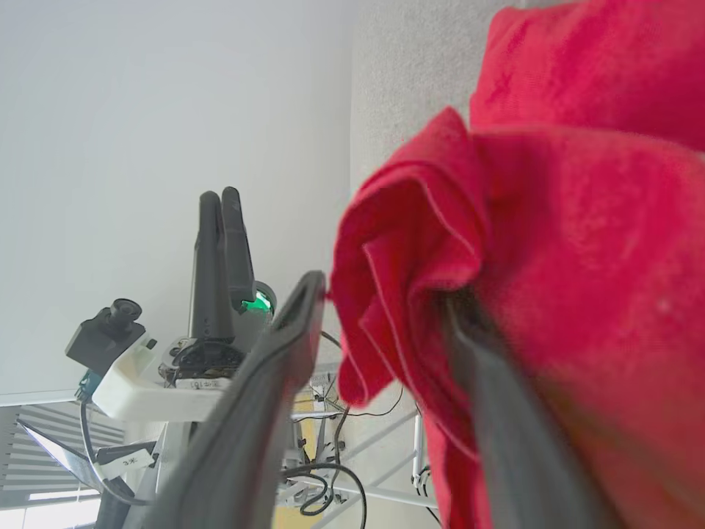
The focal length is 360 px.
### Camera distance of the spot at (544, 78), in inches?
Maybe 4.3 in.

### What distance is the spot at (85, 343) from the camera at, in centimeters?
The camera is 23.6 cm from the spot at (85, 343).

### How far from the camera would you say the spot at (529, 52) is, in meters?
0.114 m from the camera.

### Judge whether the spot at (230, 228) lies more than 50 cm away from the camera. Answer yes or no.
No

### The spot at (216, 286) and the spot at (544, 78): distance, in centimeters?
Approximately 19.1 cm.

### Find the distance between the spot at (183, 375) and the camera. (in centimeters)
It's about 21.7 cm away.

